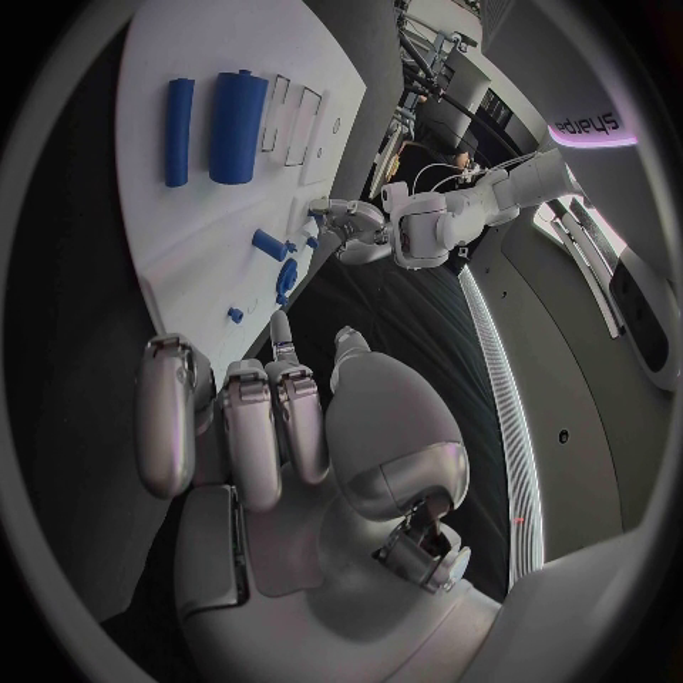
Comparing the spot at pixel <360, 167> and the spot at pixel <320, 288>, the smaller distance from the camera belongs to the spot at pixel <360, 167>.
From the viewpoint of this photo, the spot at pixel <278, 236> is 10.2 inches away.
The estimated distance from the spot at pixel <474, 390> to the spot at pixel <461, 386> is 7.7 inches.
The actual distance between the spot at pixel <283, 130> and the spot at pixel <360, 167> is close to 20.0 inches.
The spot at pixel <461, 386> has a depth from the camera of 51.7 inches.
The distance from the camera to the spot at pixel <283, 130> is 5.1 inches.
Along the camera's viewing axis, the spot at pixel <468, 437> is 42.2 inches out.
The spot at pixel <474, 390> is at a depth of 53.6 inches.
